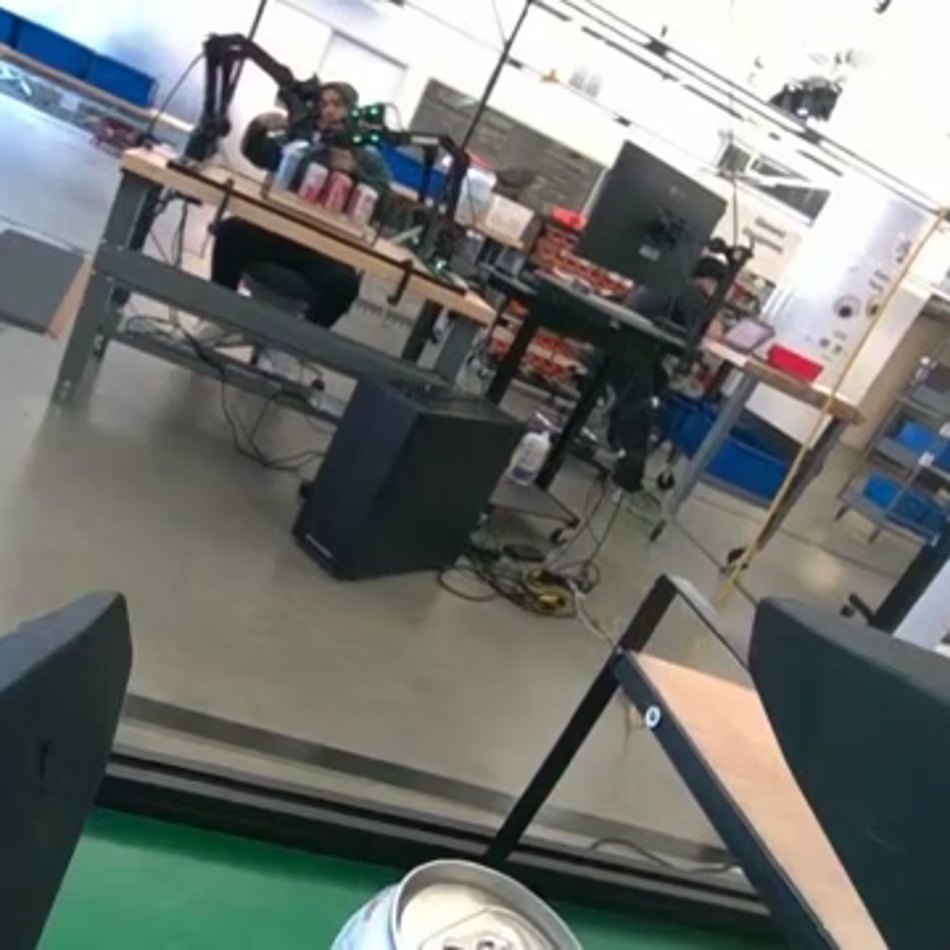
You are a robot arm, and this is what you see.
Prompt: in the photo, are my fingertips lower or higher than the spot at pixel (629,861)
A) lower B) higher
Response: B

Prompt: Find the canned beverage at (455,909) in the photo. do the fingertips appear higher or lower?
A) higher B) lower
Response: A

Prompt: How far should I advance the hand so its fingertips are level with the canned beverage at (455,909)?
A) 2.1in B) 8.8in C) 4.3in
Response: A

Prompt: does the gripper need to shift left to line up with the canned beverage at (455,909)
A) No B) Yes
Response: A

